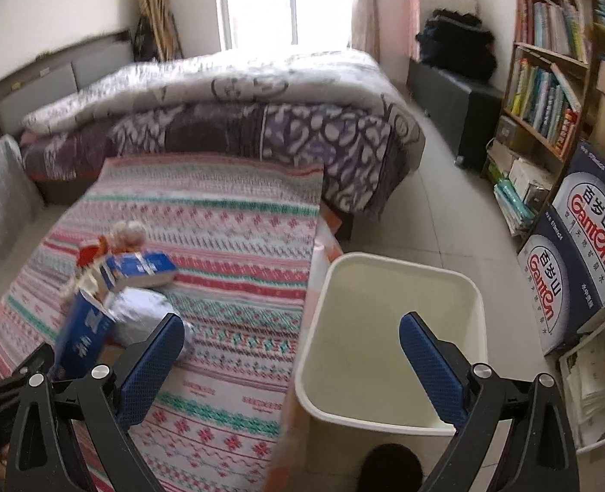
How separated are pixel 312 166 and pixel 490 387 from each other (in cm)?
52.3

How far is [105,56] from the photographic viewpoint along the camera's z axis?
1289mm

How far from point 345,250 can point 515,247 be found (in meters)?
0.64

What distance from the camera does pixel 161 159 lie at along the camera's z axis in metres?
0.57

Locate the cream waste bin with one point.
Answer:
(392, 348)

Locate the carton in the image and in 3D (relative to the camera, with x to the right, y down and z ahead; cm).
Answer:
(84, 336), at (-21.8, 9.2, 18.8)

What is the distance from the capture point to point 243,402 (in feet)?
0.76

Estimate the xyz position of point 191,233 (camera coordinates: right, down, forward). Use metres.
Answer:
(-0.176, -0.019, 0.395)

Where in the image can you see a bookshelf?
(551, 68)

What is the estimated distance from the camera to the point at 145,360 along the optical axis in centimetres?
7.2

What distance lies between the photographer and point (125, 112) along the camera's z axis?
0.66m

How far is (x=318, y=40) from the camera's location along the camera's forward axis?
6.319 feet

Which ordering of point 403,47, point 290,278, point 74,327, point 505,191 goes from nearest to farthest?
point 74,327
point 290,278
point 505,191
point 403,47

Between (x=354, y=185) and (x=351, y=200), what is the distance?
1.22 inches

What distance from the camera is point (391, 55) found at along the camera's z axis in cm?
182.0

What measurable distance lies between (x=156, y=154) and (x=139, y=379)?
2.248 feet

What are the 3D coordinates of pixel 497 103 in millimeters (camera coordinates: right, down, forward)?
(821, -586, 763)

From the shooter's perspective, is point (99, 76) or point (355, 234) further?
point (99, 76)

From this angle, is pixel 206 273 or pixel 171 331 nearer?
pixel 171 331

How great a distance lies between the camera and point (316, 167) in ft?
1.73
